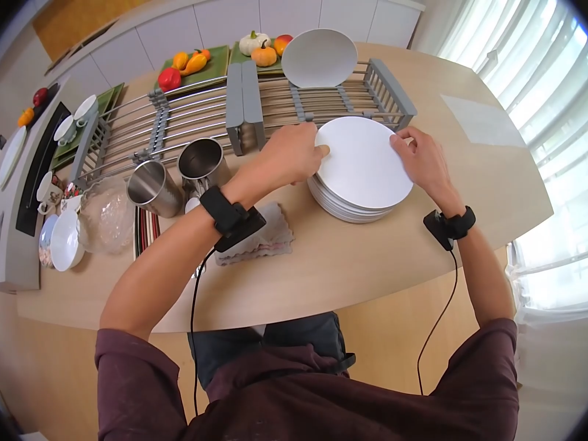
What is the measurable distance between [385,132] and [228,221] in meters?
0.301

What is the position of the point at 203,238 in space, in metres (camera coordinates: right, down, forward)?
(-0.089, 0.017, 0.210)

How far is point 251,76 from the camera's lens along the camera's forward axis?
389 mm

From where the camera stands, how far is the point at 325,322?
53.3cm

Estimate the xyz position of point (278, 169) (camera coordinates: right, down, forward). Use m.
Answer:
(-0.017, -0.054, 0.234)

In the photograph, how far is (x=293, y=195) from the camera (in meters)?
0.394

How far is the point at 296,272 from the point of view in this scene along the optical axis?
357 mm

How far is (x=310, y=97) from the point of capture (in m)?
0.475

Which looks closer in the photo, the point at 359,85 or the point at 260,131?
the point at 260,131

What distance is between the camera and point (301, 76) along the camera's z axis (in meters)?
0.450

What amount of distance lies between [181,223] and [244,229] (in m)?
0.080

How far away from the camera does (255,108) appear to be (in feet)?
1.182

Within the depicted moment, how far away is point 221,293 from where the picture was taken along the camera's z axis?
1.145 feet

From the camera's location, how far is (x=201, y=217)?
0.683 feet

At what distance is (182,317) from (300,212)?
288mm

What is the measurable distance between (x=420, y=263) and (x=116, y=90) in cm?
97.8

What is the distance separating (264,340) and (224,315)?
0.738ft

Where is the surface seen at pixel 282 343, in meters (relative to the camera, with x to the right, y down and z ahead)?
(-0.028, 0.295, 0.485)

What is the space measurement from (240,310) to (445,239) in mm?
355
